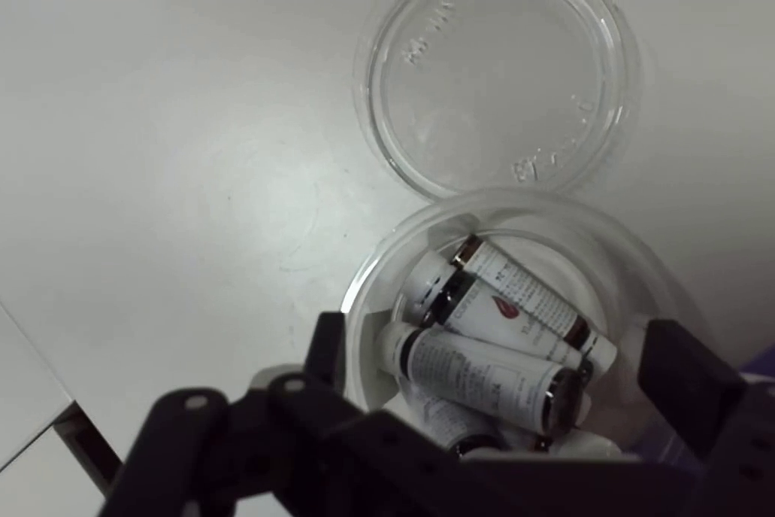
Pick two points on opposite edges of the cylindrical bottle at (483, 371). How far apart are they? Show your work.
Physical span ≈ 2.4 cm
Edge pixels: (473, 408), (492, 345)
Apparent span = √((492 − 473)² + (408 − 345)²) = 66 px
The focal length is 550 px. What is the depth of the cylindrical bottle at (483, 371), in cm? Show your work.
Depth = focal length × physical span ÷ apparent span = 550 × 2.4 ÷ 66 = 20.0 cm
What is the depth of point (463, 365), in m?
0.198
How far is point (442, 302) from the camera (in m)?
0.217
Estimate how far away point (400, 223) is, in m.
0.259
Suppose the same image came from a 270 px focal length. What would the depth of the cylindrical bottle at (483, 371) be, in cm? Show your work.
Depth = focal length × physical span ÷ apparent span = 270 × 2.4 ÷ 66 = 9.8 cm
